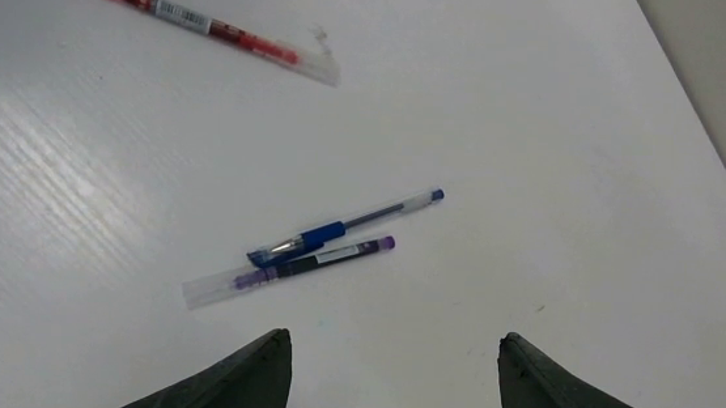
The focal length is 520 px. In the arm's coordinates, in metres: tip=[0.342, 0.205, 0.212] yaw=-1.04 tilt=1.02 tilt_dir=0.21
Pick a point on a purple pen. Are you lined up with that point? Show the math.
Purple pen: at (213, 288)
Where the gripper would land, going straight down: (261, 327)
Error right in the image ≈ -0.030 m
Error up in the image ≈ 0.024 m
Image right, in the arm's axes = (cos(yaw), sin(yaw)) = (cos(-1.04), sin(-1.04)) = (0.506, -0.862)
Image up, in the arm's axes = (-sin(yaw), cos(yaw)) = (0.862, 0.506)
Move = error right × image right + error up × image up = -0.030 × (0.506, -0.862) + 0.024 × (0.862, 0.506) = (0.006, 0.038) m
Target = tip + move = (0.342, 0.205) + (0.006, 0.038) = (0.348, 0.243) m
Length of the move = √(0.006² + 0.038²) = 0.038 m
Lined up (within 0.02 m)? 0.038 ≥ 0.02, so no
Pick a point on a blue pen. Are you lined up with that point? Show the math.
Blue pen: at (310, 241)
Where the gripper would land, going straight down: (261, 327)
Error right in the image ≈ 0.028 m
Error up in the image ≈ 0.055 m
Image right, in the arm's axes = (cos(yaw), sin(yaw)) = (cos(-1.04), sin(-1.04)) = (0.506, -0.862)
Image up, in the arm's axes = (-sin(yaw), cos(yaw)) = (0.862, 0.506)
Move = error right × image right + error up × image up = 0.028 × (0.506, -0.862) + 0.055 × (0.862, 0.506) = (0.062, 0.004) m
Target = tip + move = (0.342, 0.205) + (0.062, 0.004) = (0.404, 0.209) m
Length of the move = √(0.062² + 0.004²) = 0.062 m
Lined up (within 0.02 m)? 0.062 ≥ 0.02, so no
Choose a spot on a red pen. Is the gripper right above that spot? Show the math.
Red pen: at (318, 66)
Where the gripper would land, going straight down: (261, 327)
Error right in the image ≈ 0.031 m
Error up in the image ≈ 0.175 m
Image right, in the arm's axes = (cos(yaw), sin(yaw)) = (cos(-1.04), sin(-1.04)) = (0.506, -0.862)
Image up, in the arm's axes = (-sin(yaw), cos(yaw)) = (0.862, 0.506)
Move = error right × image right + error up × image up = 0.031 × (0.506, -0.862) + 0.175 × (0.862, 0.506) = (0.167, 0.062) m
Target = tip + move = (0.342, 0.205) + (0.167, 0.062) = (0.509, 0.267) m
Length of the move = √(0.167² + 0.062²) = 0.178 m
Lined up (within 0.02 m)? 0.178 ≥ 0.02, so no
